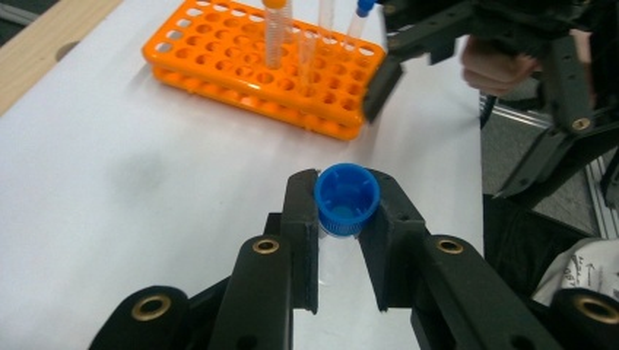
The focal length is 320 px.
Q1. how much farther is the spot at pixel <282, 118> compared to the blue screw cap at <346, 196>
A1. Around 245 mm, I think.

Q2. Tell me how much more distant the spot at pixel <580, 204> is than the spot at pixel <146, 264>.
A2. Around 910 mm deeper.

Q3. Estimate depth: the orange rack at <219, 64>.
A3. Maybe 328 mm.

Q4. hey which is further back, the spot at pixel <421, 308> or the spot at pixel <10, 187>
A4. The spot at pixel <10, 187> is the farther one.

Q5. depth of the spot at pixel <368, 142>
A5. The camera is 356 mm from the spot at pixel <368, 142>.

Q6. distance from camera to the spot at pixel <279, 37>?
A6. Roughly 300 mm from the viewpoint.

